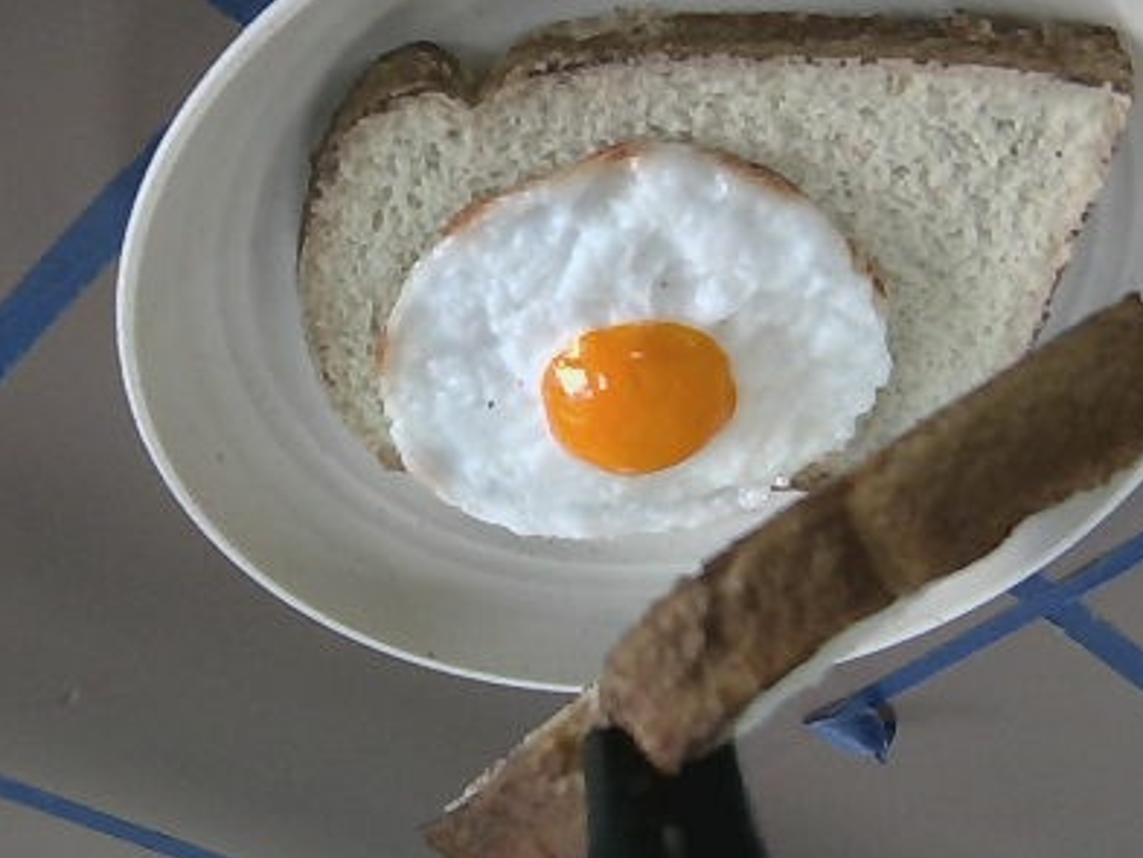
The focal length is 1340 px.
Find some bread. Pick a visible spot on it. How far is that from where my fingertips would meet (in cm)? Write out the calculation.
Where the fingertips would meet: at (660, 822), depth ≈ 16.0 cm
Bread: at (1048, 429), depth ≈ 14.3 cm
Forward = object depth − fingertip depth = 14.3 − 16.0 = -1.7 cm
Right of the fingertips ≈ 4.0 cm
Down from the fingertips ≈ -4.8 cm
Straight-line distance = √(forward² + right² + down²) = √((-1.7)² + 4.0² + (-4.8)²) = 6.5 cm
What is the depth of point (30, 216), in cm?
24.3
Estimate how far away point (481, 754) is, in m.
0.373
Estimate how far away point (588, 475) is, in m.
0.256
